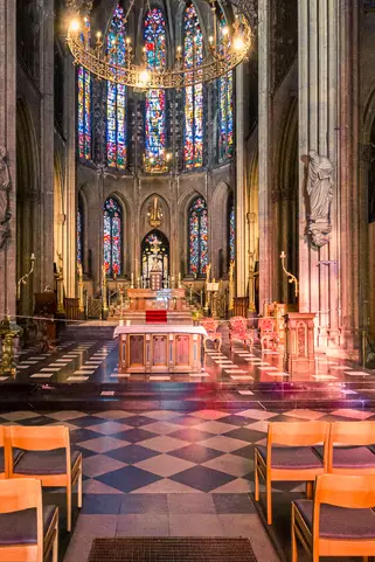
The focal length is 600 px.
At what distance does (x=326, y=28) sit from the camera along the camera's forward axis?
14.8 metres

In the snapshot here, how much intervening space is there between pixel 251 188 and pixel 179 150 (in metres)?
9.52

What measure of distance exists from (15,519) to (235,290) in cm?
2621

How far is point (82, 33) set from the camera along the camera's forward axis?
13212 mm

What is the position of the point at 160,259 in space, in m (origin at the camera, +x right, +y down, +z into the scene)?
(-1.62, -1.29, 36.07)

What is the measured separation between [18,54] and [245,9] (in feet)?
28.7

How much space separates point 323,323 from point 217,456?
8681mm

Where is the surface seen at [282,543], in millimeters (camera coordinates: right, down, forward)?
(675, 1881, 4593)

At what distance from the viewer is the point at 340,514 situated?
12.9 ft

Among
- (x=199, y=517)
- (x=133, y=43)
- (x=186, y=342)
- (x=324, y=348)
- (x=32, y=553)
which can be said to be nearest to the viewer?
(x=32, y=553)

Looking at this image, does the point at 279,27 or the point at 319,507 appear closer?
the point at 319,507

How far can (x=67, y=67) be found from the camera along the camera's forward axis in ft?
89.2

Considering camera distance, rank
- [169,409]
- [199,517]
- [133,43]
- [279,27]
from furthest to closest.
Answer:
[133,43]
[279,27]
[169,409]
[199,517]

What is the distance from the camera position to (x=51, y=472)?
4.58 m

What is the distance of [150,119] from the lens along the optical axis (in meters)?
36.2

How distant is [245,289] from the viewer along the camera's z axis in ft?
90.8

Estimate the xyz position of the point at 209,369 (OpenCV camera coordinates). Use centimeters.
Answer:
(44, 176, 1239)

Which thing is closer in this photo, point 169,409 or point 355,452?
point 355,452

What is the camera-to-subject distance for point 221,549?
177 inches

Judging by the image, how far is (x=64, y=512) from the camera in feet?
16.8

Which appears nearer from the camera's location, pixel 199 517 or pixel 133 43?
pixel 199 517

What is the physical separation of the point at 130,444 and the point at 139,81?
10382mm

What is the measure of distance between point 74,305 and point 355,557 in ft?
68.8
